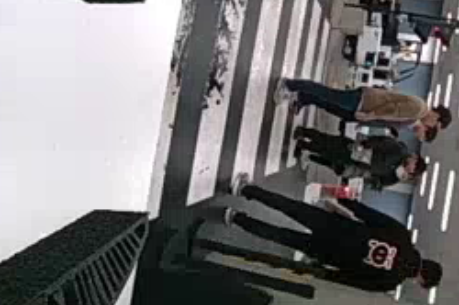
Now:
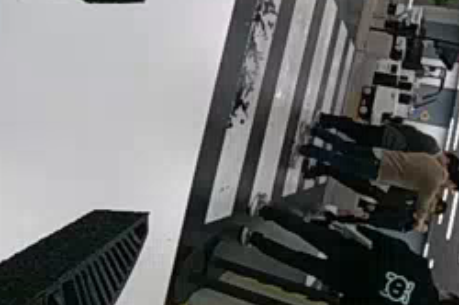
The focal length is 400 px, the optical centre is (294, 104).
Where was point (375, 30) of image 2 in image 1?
[349, 6]
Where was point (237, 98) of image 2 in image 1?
[211, 78]
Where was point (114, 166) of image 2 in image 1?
[66, 133]
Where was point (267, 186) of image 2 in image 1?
[248, 166]
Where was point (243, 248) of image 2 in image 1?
[227, 228]
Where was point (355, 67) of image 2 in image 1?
[331, 44]
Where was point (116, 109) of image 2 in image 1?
[63, 74]
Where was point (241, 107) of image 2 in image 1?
[216, 87]
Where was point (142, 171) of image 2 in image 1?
[98, 140]
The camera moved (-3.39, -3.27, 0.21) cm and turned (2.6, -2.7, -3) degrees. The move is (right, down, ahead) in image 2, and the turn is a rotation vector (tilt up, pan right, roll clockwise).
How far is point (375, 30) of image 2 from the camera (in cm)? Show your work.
Same point in image 1: (349, 6)
Lens distortion: small
Corrected for the turn = (349, 6) rotated by (-2.6, 2.7, 3) degrees = (372, 28)
Shift in x = 372 - 375 = -3 px, too small to triangulate
Depth ≈ 670.4 cm
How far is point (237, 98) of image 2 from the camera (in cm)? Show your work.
Same point in image 1: (211, 78)
Lens distortion: small
Corrected for the turn = (211, 78) rotated by (-2.6, 2.7, 3) degrees = (232, 93)
Shift in x = 232 - 237 = -5 px, too small to triangulate
Depth ≈ 261.0 cm
